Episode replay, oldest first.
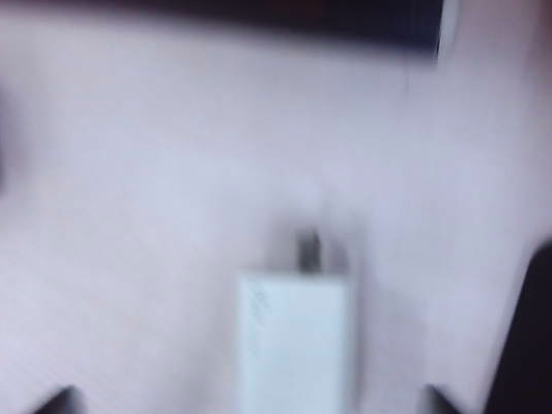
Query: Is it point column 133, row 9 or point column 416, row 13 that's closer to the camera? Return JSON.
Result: {"value": "point column 416, row 13"}
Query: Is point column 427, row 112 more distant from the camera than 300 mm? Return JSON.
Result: {"value": false}
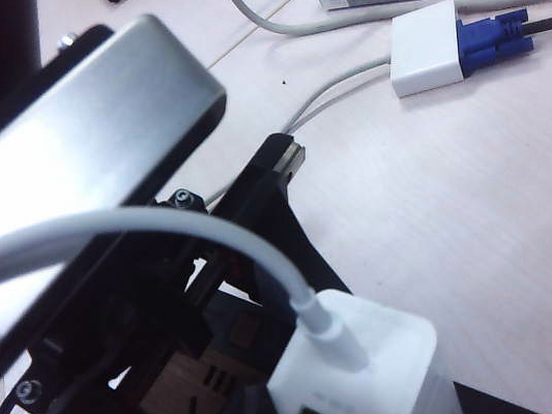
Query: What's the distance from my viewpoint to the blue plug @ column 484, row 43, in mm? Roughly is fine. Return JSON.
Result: {"value_mm": 268}
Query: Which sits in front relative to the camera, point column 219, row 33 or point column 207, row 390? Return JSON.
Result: {"value": "point column 207, row 390"}
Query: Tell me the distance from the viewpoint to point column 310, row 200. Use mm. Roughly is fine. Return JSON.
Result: {"value_mm": 289}
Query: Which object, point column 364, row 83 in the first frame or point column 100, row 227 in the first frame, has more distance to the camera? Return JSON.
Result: {"value": "point column 100, row 227 in the first frame"}
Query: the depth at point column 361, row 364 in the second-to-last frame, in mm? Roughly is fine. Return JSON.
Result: {"value_mm": 209}
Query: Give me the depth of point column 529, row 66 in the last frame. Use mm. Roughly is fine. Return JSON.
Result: {"value_mm": 257}
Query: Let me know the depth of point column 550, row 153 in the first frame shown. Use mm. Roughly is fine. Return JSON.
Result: {"value_mm": 183}
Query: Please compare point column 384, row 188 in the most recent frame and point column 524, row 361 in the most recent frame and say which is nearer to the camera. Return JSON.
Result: {"value": "point column 524, row 361 in the most recent frame"}
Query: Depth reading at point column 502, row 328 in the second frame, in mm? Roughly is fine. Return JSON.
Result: {"value_mm": 198}
